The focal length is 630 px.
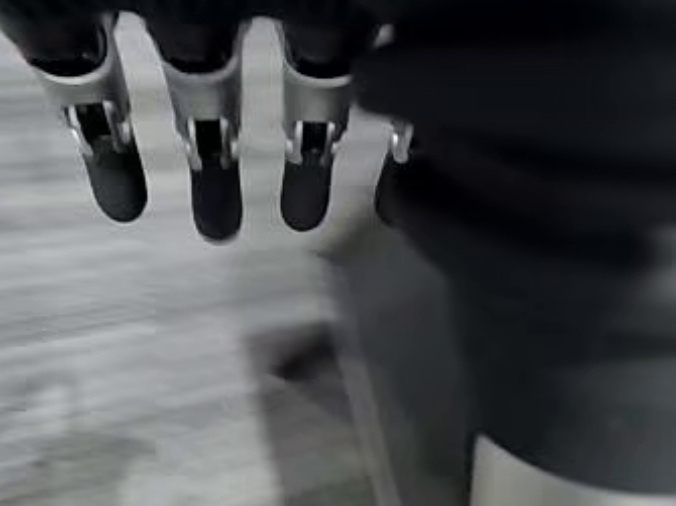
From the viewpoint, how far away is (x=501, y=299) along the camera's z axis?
0.074 m

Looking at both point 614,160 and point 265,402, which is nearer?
point 614,160

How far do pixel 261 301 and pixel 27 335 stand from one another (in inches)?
9.35

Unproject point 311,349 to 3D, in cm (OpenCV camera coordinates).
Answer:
(-3.0, 10.6, 68.0)

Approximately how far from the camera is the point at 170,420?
1.980 feet

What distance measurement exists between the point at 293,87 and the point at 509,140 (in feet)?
0.315

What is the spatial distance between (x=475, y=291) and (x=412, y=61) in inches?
1.04

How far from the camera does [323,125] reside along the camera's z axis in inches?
6.25

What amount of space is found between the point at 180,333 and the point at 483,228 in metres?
0.604

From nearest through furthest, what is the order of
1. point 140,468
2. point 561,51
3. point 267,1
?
1. point 561,51
2. point 267,1
3. point 140,468

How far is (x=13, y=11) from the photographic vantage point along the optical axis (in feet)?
0.308

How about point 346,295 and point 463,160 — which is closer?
point 463,160

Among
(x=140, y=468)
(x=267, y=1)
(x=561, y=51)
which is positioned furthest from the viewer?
(x=140, y=468)

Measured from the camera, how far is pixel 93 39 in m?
0.120

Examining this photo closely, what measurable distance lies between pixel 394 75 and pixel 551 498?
62mm

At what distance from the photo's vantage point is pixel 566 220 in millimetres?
65

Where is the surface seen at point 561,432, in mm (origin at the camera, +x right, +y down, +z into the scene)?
(28, 23, 80)

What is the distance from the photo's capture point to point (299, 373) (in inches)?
26.19

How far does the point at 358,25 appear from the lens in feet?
0.255

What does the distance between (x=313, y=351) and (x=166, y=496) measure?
216mm

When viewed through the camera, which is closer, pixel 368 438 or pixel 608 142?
pixel 608 142

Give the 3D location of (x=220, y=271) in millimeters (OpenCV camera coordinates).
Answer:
(-128, 20, 680)

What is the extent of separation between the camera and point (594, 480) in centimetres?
8.2
